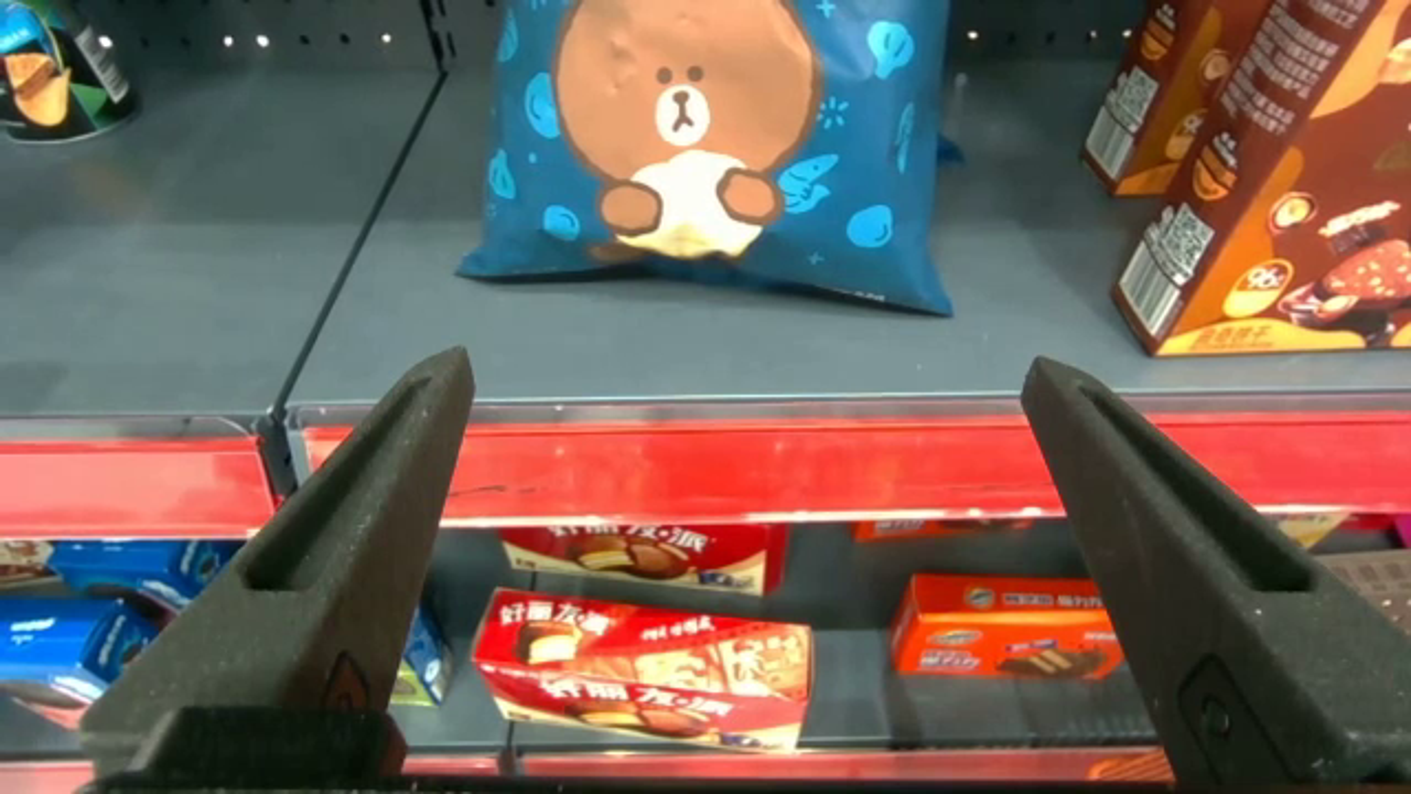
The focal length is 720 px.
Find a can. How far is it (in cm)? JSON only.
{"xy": [71, 98], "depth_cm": 38.6}
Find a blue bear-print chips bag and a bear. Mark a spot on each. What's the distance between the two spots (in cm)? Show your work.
Blue bear-print chips bag: at (717, 124), depth ≈ 24.4 cm
Bear: at (688, 76), depth ≈ 23.6 cm
Offset across the image ≈ 1.6 cm
Depth offset = 24.4 - 23.6 = 0.8 cm
Straight-line distance = √(offset across the image² + depth offset²) = √(1.6² + 0.8²) = 1.8 cm
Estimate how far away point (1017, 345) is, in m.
0.28
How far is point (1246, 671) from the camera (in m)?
0.07
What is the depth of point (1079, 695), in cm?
59.5
